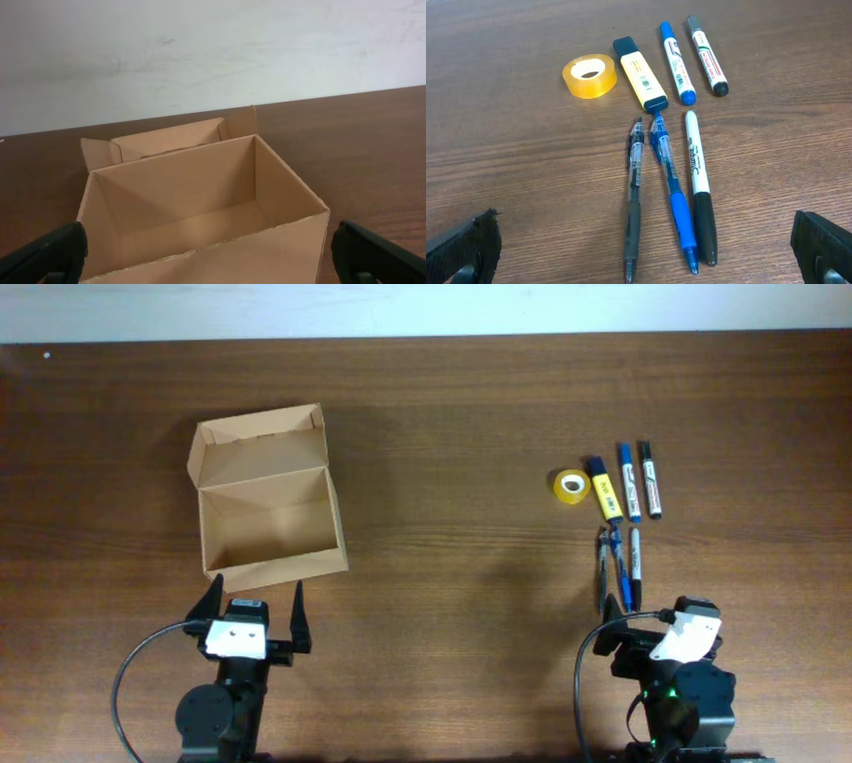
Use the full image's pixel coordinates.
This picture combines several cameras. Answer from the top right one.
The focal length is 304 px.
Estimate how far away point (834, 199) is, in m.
0.220
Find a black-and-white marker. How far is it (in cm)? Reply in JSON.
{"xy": [698, 185], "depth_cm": 22.9}
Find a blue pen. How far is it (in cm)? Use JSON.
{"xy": [673, 195], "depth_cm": 22.7}
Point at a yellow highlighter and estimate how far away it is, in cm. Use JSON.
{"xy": [639, 75], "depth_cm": 31.4}
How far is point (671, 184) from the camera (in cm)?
23.5
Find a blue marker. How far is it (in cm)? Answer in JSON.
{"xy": [678, 62], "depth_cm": 32.1}
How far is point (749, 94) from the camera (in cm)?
30.0
